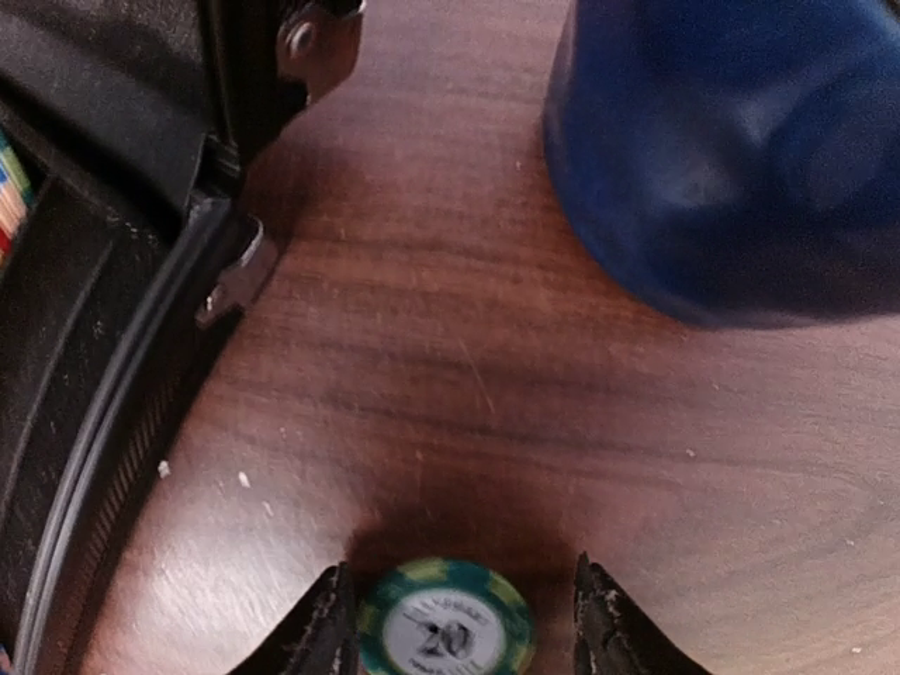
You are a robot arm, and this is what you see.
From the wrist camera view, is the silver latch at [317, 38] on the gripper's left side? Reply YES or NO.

YES.

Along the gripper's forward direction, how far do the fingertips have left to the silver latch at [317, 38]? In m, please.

0.009 metres.

